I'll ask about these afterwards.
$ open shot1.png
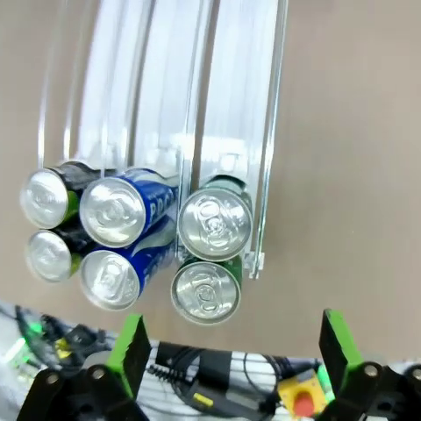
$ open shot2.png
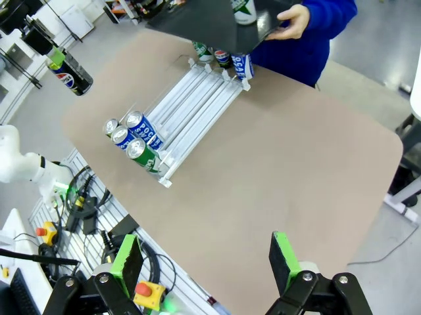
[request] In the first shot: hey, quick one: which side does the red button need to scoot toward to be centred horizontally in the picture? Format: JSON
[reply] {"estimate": "left"}
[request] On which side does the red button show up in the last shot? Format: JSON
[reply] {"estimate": "left"}
